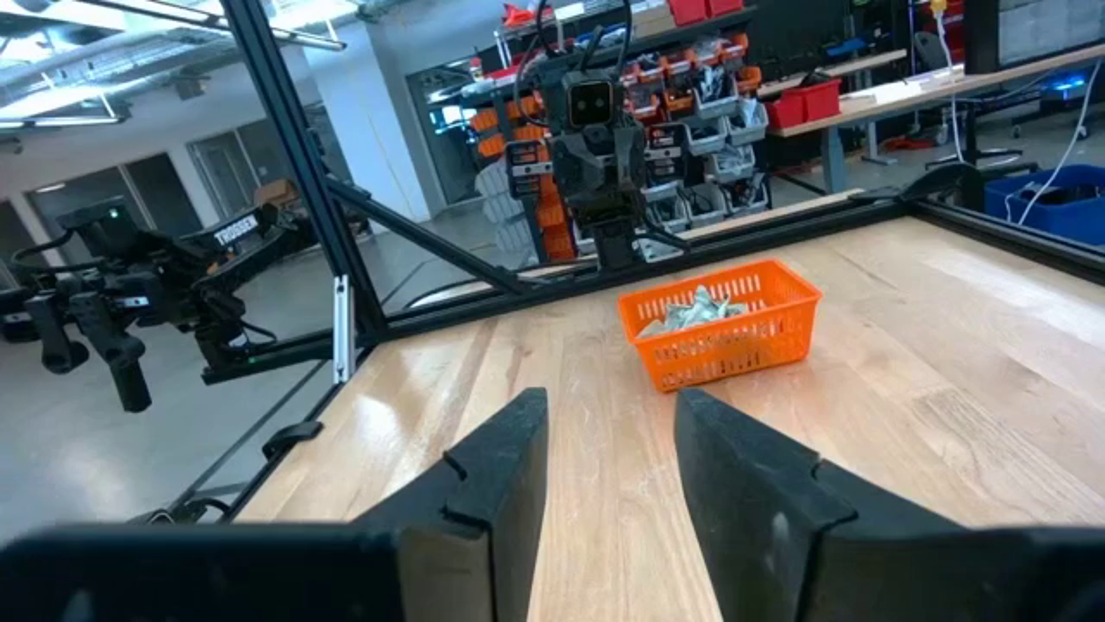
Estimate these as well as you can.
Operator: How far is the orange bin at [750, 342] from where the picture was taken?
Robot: Somewhere near 0.437 meters.
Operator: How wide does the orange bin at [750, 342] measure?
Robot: 0.142 meters
